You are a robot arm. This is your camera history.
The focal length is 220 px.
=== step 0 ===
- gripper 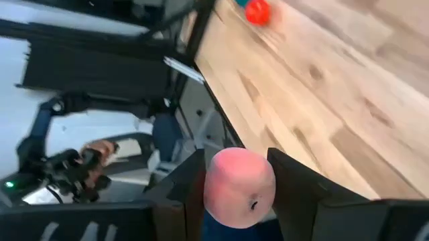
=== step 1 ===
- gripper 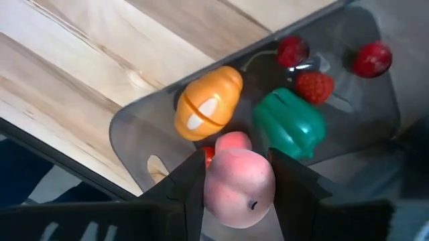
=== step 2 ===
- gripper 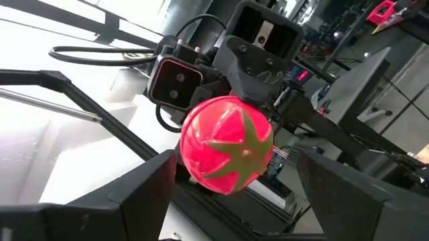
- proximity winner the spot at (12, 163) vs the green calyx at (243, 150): the green calyx at (243, 150)
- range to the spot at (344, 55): 140.1 in
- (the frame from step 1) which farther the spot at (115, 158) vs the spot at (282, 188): the spot at (115, 158)
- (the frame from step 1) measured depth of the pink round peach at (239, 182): 3.4 in
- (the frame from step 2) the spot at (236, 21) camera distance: 7.3 in
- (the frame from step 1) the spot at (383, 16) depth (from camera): 6.2 in
